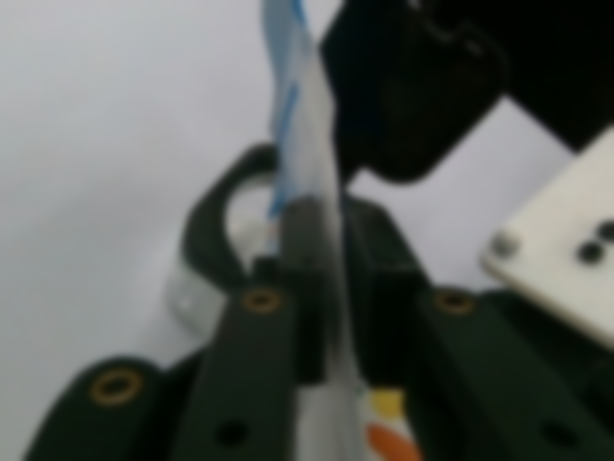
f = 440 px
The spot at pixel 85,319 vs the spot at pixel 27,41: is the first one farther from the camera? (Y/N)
N
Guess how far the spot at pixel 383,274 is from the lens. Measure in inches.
3.2 inches
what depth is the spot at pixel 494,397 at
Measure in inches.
2.1 inches
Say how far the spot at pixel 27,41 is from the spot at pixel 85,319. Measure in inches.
7.6 inches
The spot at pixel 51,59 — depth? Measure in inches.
10.8 inches
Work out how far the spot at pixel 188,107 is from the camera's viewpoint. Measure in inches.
11.8 inches
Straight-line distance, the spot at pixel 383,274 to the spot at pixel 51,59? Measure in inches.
11.5 inches
